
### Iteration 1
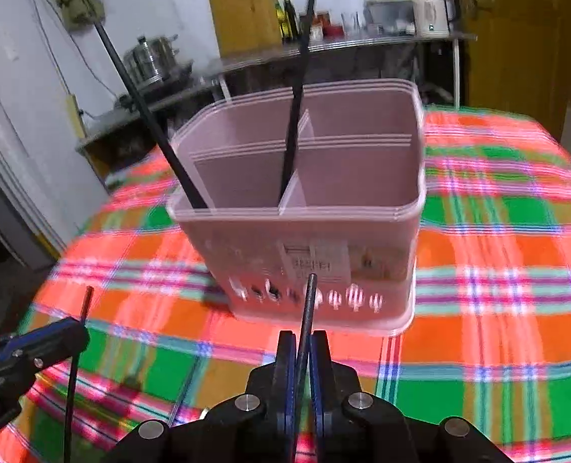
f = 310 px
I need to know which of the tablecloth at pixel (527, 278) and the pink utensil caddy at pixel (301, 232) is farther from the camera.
The tablecloth is further.

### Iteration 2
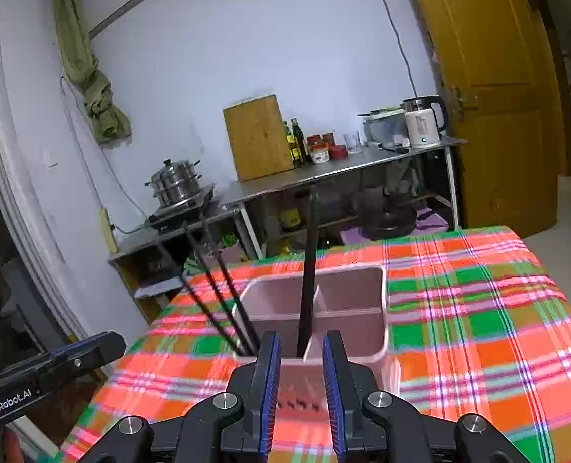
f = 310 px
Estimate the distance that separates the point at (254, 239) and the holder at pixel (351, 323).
47.0 inches
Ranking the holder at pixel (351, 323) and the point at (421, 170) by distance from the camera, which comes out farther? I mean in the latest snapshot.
The point at (421, 170), by depth.
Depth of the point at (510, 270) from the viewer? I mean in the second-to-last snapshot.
It's 7.9 inches away.

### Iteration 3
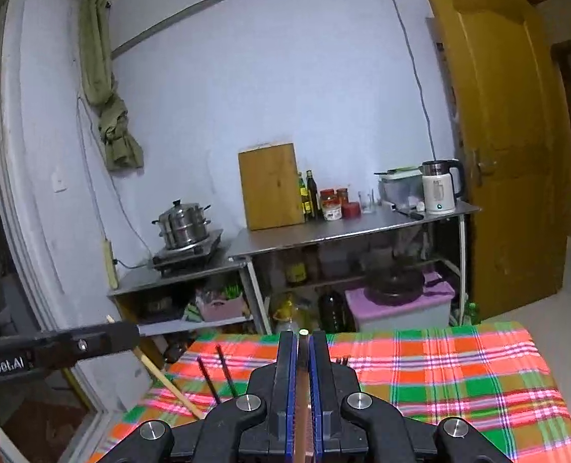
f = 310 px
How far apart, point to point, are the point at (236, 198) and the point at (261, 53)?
Just about 33.9 inches.
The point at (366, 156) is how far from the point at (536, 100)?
The distance is about 43.4 inches.

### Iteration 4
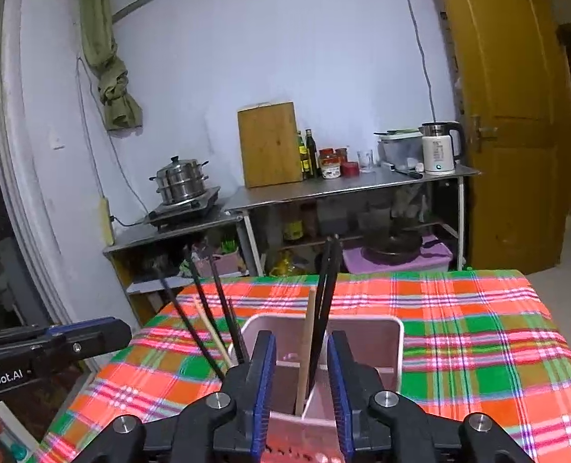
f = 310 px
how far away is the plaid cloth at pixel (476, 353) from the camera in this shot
It's about 12.8 inches away.
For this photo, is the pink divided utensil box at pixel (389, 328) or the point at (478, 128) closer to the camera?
Going with the pink divided utensil box at pixel (389, 328).
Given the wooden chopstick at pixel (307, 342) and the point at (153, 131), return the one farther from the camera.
the point at (153, 131)
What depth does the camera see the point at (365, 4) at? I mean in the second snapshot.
It's roughly 55.7 inches from the lens.
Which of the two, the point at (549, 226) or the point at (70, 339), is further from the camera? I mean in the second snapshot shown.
The farther one is the point at (549, 226).
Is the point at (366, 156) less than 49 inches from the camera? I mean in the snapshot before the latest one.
No.
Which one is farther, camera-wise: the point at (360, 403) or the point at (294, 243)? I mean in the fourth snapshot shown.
My answer is the point at (294, 243).
